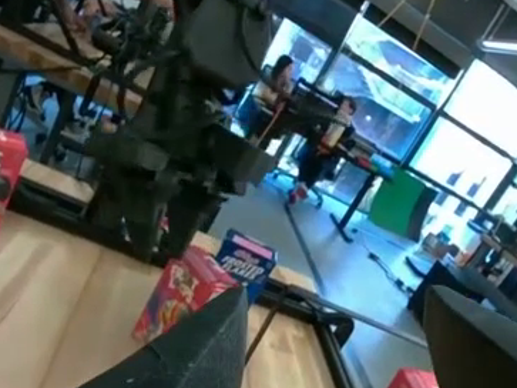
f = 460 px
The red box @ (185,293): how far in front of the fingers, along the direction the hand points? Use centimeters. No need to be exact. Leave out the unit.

33

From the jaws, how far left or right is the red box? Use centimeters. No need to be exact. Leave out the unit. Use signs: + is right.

-13

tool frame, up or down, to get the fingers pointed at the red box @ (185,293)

down

